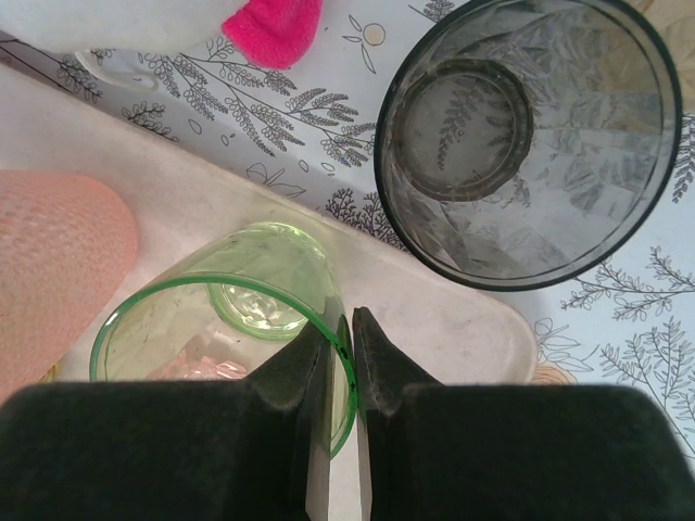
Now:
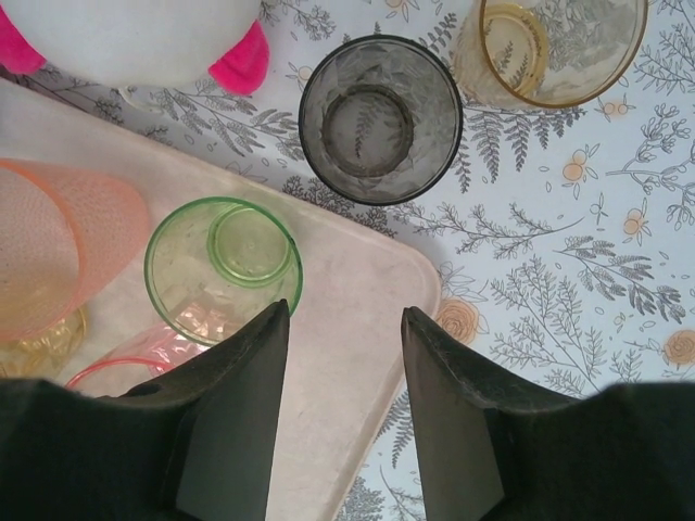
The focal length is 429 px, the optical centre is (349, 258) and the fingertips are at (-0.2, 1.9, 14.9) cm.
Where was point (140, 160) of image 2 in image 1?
[124, 153]
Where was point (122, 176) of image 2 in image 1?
[98, 174]
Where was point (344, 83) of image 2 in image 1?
[441, 56]
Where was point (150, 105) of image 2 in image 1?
[138, 73]
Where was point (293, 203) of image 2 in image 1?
[339, 227]
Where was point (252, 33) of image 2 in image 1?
out of view
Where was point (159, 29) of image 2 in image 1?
out of view
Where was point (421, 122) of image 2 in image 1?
[547, 123]
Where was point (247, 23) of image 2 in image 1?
out of view
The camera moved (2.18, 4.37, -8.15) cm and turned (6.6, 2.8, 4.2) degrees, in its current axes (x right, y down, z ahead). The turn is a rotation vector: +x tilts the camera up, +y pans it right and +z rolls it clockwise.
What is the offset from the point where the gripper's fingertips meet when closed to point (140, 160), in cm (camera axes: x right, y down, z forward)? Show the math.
In image 1: (124, 153)
Lens distortion: small
Without the rotation = (124, 153) rotated by (-6.6, -2.8, -4.2) degrees = (96, 219)
Parallax in y = 219 - 160 = 59 px
Pixels from centre = 219 - 258 = -39 px
Depth = (focal length × move down - pixels from centre × move ahead) / parallax = (429 × 4.37 - (-39) × (-8.15)) / 59 = (1874.73 - 317.85) / 59 = 1556.88 / 59 = 26.4 cm
Right of the camera ≈ -13.0 cm
Down from the camera ≈ -6.1 cm
Offset = (right, down, depth) - fingertips = (-13.0, -6.1, 26.4) - (-0.2, 1.9, 14.9) = (-12.8, -8.0, 11.5) cm
Between the fingers? no
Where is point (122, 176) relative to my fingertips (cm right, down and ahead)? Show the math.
In image 1: (98, 174)
Lens distortion: small
Without the rotation = (98, 174) rotated by (-6.6, -2.8, -4.2) degrees = (69, 242)
Parallax in y = 242 - 176 = 66 px
Pixels from centre = 242 - 258 = -16 px
Depth = (focal length × move down - pixels from centre × move ahead) / parallax = (429 × 4.37 - (-16) × (-8.15)) / 66 = (1874.73 - 130.4) / 66 = 1744.33 / 66 = 26.4 cm
Right of the camera ≈ -14.2 cm
Down from the camera ≈ -5.1 cm
Offset = (right, down, depth) - fingertips = (-14.2, -5.1, 26.4) - (-0.2, 1.9, 14.9) = (-14.0, -7.0, 11.5) cm
Between the fingers? no
